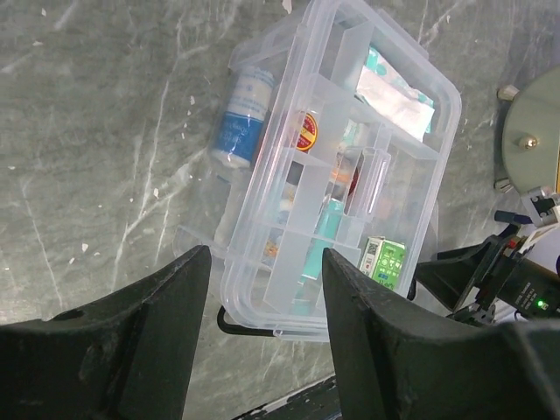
Q: Of the two, the spot at pixel x=239, y=21 and the spot at pixel x=189, y=334, which one is farther back?
a) the spot at pixel x=189, y=334 b) the spot at pixel x=239, y=21
A: b
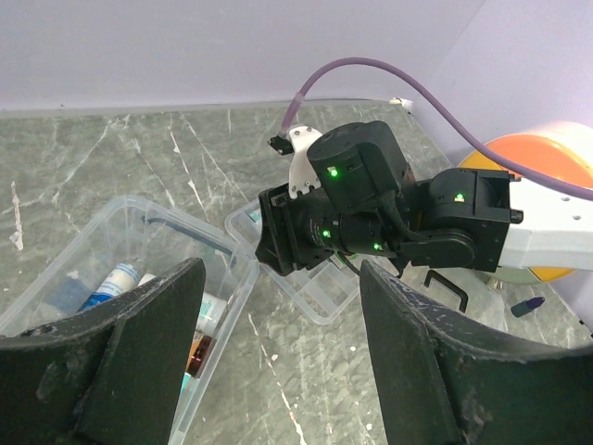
Q: Of the two, the spot at pixel x=397, y=348 and the spot at pixel x=42, y=187, which one is farther back?
a) the spot at pixel x=42, y=187 b) the spot at pixel x=397, y=348
A: a
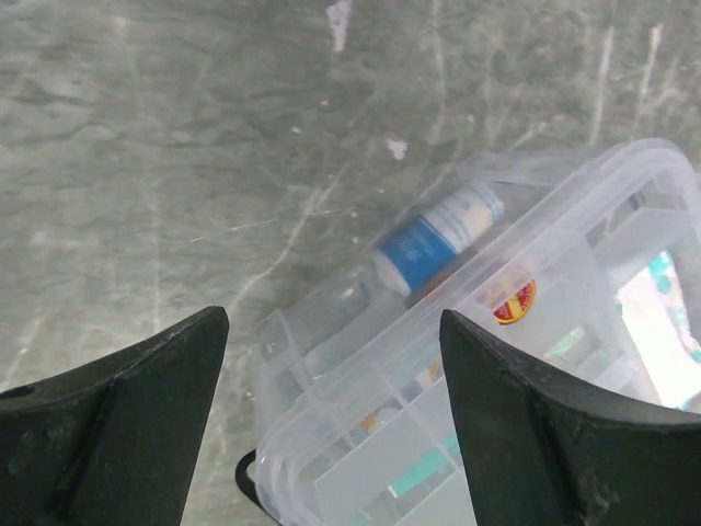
Q: Of the two, the spot at pixel x=472, y=57 and the spot at pixel x=54, y=479, which one is farther back?
a) the spot at pixel x=472, y=57 b) the spot at pixel x=54, y=479
A: a
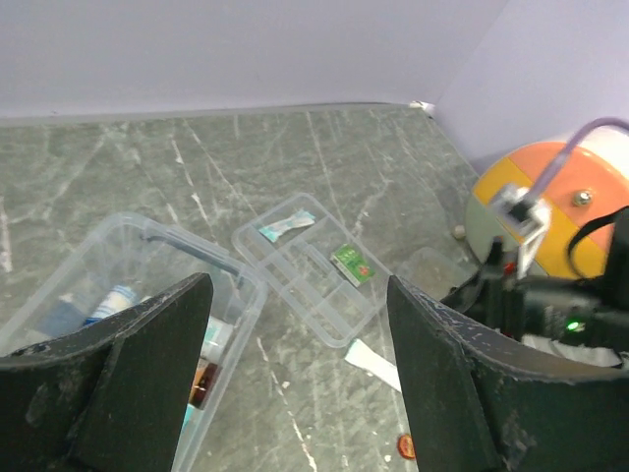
Q: Of the two, the spot at pixel x=76, y=15 and the spot at pixel x=257, y=290, which one is farther back?
a) the spot at pixel x=257, y=290 b) the spot at pixel x=76, y=15
A: b
